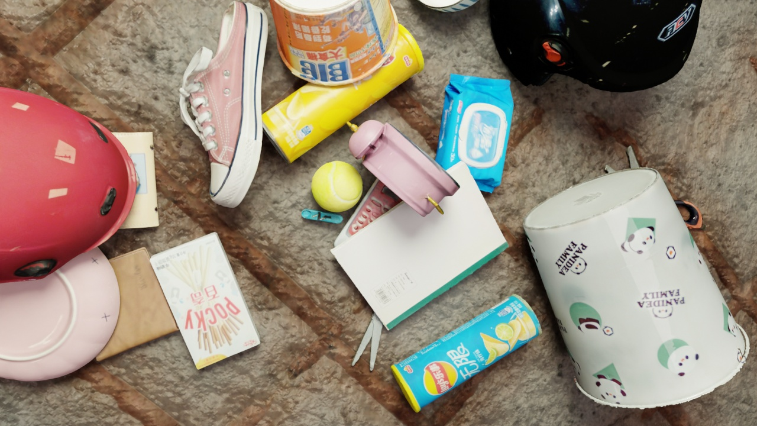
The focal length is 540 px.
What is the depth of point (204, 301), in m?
0.676
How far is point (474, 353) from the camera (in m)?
0.735
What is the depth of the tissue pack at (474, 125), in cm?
74.0
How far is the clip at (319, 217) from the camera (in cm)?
71.6
